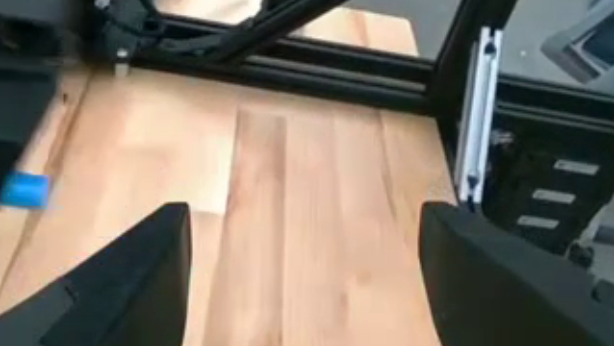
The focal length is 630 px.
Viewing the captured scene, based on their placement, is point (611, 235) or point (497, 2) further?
point (611, 235)

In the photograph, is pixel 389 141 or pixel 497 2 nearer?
pixel 497 2

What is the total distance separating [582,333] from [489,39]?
0.528 m

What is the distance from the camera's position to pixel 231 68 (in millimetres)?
587

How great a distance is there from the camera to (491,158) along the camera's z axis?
2.151ft

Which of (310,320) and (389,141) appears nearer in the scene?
(310,320)

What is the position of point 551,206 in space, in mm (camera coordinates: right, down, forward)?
(259, 35, 694)

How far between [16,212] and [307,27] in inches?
15.08

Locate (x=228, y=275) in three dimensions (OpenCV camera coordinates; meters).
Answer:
(-0.056, 0.071, 0.438)

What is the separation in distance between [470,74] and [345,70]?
0.128 metres

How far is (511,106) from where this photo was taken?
0.642 metres

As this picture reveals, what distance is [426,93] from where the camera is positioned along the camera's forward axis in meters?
0.620

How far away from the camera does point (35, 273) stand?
0.401 metres

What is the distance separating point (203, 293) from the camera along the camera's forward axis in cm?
42.3

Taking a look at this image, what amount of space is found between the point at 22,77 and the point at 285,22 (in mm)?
304

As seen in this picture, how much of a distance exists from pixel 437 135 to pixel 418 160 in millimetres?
47

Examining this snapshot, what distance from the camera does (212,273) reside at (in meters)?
0.436

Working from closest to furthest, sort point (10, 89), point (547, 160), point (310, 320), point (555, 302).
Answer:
point (555, 302)
point (10, 89)
point (310, 320)
point (547, 160)

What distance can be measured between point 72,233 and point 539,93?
1.605 feet

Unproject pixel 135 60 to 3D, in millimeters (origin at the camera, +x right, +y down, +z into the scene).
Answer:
(-162, -106, 570)

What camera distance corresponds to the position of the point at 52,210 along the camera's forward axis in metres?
0.439

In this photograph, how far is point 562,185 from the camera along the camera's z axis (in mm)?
678

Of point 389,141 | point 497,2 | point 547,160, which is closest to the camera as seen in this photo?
point 497,2
